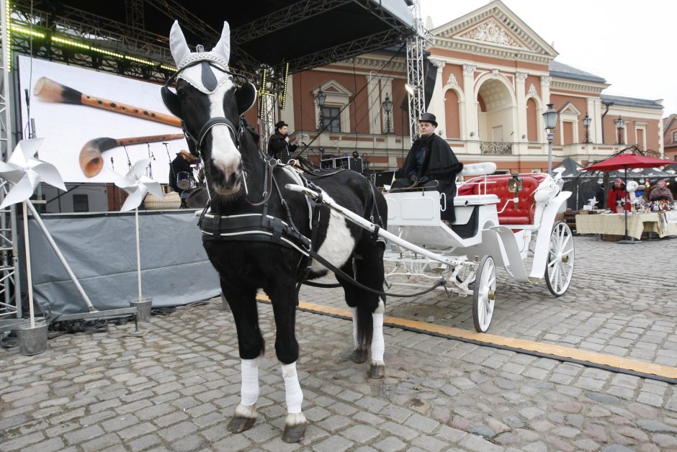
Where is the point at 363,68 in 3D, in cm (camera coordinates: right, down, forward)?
(130, -821, 2180)

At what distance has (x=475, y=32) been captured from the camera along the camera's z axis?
2502cm

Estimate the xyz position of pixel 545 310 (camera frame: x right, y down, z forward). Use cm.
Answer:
(261, 107, 527)

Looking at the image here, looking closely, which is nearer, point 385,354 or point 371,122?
point 385,354

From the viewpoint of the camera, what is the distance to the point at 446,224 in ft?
15.0

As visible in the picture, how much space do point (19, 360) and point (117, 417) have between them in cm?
204

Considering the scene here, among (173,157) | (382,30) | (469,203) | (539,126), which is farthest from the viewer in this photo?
(539,126)

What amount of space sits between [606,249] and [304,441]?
11.4 metres

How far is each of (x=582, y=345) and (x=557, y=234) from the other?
95.1 inches

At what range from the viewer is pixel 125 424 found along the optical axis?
9.40 ft

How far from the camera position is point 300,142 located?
19.5 m

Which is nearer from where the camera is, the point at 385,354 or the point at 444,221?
the point at 385,354

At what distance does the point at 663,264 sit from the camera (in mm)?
8391

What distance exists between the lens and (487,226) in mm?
5008

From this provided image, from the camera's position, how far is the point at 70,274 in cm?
505

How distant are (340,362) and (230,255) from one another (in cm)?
187

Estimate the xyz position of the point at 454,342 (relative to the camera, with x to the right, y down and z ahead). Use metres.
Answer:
(1.17, 1.18, 4.24)

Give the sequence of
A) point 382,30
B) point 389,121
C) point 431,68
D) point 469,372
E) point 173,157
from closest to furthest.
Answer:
point 469,372
point 173,157
point 382,30
point 431,68
point 389,121

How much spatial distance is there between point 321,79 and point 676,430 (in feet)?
66.6

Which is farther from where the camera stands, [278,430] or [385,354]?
[385,354]

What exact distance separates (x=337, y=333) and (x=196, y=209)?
3.32m

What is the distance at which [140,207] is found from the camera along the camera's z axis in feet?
24.0

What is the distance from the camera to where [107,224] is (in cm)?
580
